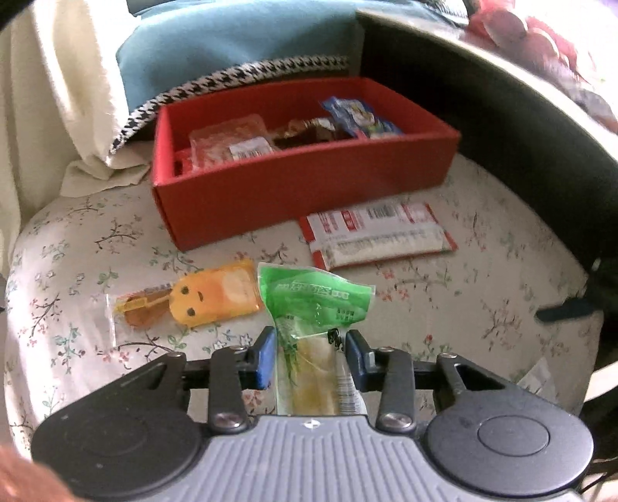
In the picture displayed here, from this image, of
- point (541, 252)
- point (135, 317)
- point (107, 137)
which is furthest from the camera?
point (541, 252)

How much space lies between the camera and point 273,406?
0.162 meters

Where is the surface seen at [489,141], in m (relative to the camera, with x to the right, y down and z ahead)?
(0.232, -0.160, 0.292)

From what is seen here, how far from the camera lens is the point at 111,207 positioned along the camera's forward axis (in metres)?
0.250

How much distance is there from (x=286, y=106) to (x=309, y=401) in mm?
340

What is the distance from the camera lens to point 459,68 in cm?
25.8

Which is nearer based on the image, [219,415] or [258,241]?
[219,415]

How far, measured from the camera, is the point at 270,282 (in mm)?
156

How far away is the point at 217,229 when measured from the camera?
220 mm

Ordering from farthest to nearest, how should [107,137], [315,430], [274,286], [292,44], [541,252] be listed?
1. [292,44]
2. [541,252]
3. [107,137]
4. [274,286]
5. [315,430]

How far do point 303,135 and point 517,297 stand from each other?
28.4 cm

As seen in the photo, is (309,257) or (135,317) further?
(309,257)

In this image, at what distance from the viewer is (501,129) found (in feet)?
0.872

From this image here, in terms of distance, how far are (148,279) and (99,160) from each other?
16.9 centimetres

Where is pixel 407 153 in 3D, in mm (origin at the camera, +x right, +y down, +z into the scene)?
(89, -101, 235)

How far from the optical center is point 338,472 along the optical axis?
4.5cm

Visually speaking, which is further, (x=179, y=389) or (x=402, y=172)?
(x=402, y=172)

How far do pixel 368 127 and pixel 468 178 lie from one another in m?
0.144

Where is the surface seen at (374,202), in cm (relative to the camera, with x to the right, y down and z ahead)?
(6.3, -6.0, 26.8)

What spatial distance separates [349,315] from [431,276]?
11.6cm

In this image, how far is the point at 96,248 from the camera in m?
0.218

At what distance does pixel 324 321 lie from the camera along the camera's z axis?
141 mm

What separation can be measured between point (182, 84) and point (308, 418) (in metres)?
0.349
